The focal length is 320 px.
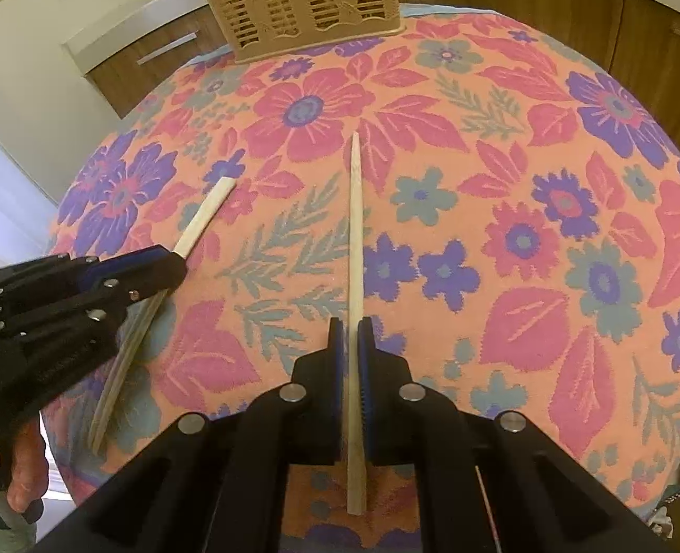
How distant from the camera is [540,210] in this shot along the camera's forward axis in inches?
5.57

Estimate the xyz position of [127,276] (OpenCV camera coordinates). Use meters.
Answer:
(-0.104, 0.002, 0.134)

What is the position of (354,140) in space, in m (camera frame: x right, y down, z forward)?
(0.009, -0.083, 0.186)

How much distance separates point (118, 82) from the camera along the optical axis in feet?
1.487

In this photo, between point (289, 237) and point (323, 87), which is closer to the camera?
point (289, 237)

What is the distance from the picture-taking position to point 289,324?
14.7cm

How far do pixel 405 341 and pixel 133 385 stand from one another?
5.93 inches

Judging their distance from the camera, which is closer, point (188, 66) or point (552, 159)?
point (552, 159)

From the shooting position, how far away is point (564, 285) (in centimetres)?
12.4

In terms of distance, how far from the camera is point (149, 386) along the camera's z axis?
0.149 m

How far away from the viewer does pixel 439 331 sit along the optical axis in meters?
0.131

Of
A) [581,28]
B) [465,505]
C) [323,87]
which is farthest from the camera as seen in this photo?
[581,28]

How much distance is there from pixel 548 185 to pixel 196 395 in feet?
0.703

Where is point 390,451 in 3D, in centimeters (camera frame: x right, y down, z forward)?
(1.2, 4.4, 7.2)

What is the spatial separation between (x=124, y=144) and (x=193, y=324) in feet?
0.826

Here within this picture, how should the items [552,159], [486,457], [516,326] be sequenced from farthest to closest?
[552,159] > [516,326] > [486,457]

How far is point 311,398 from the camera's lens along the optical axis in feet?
0.271

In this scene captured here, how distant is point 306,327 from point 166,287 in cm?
8.2

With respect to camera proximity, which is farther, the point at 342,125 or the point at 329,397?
the point at 342,125

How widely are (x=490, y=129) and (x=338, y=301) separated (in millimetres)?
140

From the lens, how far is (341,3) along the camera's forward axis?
22.0 centimetres

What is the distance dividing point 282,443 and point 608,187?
20.4cm

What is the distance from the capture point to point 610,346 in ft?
0.349
